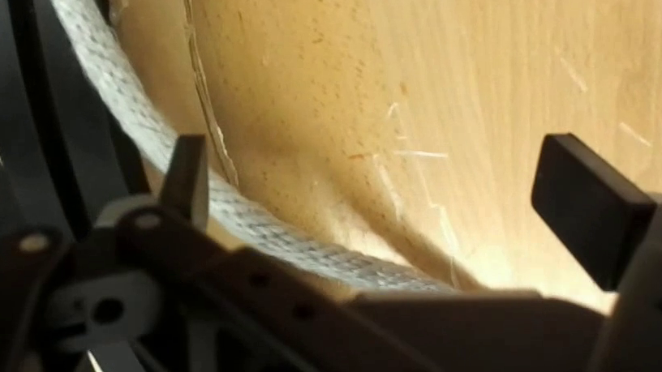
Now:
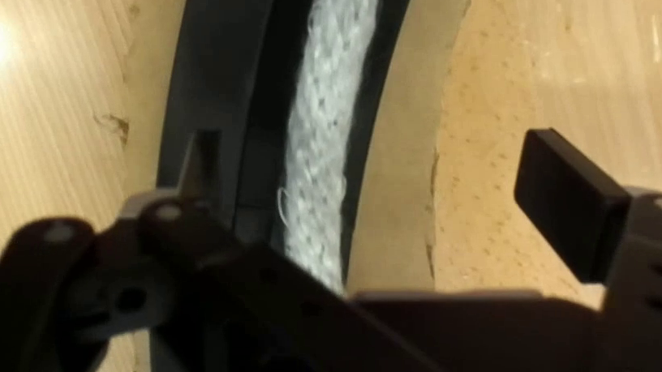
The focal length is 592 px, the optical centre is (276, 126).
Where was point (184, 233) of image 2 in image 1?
on the gripper
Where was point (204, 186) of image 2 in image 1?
on the gripper
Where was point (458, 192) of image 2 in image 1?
out of view
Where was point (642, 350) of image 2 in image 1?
on the gripper
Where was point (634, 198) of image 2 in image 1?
on the gripper
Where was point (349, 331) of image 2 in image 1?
on the gripper
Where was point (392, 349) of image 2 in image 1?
on the gripper
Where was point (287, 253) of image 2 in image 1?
out of view
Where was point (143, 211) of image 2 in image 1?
on the gripper
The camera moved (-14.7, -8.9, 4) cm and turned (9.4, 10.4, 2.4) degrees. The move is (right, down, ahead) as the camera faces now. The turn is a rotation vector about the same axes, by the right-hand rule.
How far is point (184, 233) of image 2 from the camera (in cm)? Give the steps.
Match in image 1: it moves with the camera, so can't triangulate
Estimated depth: about 10.8 cm
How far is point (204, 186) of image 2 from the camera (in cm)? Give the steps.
Match in image 1: it moves with the camera, so can't triangulate
Estimated depth: about 13.4 cm
